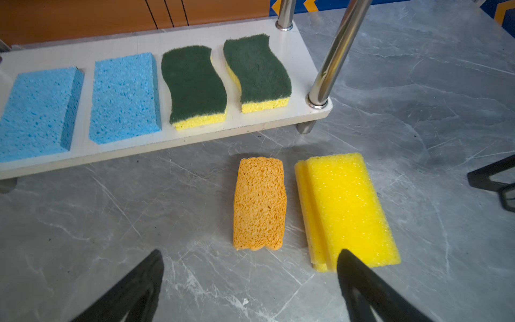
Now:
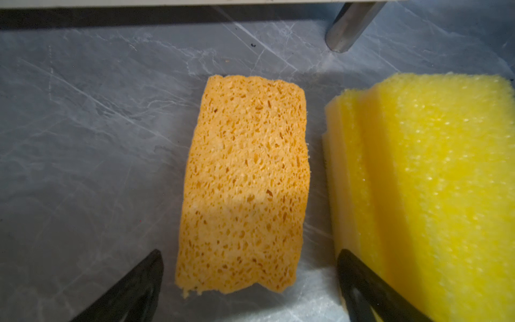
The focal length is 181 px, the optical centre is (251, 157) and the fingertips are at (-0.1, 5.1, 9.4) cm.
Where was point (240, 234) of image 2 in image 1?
[258, 225]
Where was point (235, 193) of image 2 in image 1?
[254, 208]
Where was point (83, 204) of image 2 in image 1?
[187, 219]
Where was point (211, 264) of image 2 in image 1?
[246, 237]
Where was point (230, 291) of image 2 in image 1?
[255, 249]
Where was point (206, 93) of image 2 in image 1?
[240, 167]
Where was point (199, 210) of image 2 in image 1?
[240, 215]
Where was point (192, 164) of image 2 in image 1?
[236, 197]
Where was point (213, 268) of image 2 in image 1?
[247, 239]
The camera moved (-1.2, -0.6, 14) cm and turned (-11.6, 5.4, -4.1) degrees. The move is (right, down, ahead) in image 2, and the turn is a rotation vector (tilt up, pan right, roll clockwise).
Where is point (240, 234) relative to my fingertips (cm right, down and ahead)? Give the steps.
Same point in image 1: (258, 225)
Lens distortion: small, but non-square pixels can throw off triangulation
Estimated depth ≈ 9.3 cm
Right of the camera ≈ -0.5 cm
Down from the camera ≈ 3.7 cm
Offset = (right, down, depth) - fingertips = (-0.5, 3.7, 9.3) - (-0.1, 5.1, 9.4) = (-0.4, -1.4, -0.1) cm
If I closed now, would that point be between the fingertips? maybe
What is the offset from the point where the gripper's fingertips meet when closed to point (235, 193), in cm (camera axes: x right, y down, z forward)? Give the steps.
Same point in image 1: (254, 208)
Lens distortion: small, but non-square pixels can throw off triangulation
Estimated depth ≈ 9.6 cm
Right of the camera ≈ -0.8 cm
Down from the camera ≈ 1.7 cm
Offset = (right, down, depth) - fingertips = (-0.8, 1.7, 9.6) - (-0.1, 5.1, 9.4) = (-0.7, -3.4, 0.2) cm
If I closed now, would that point be between the fingertips? no
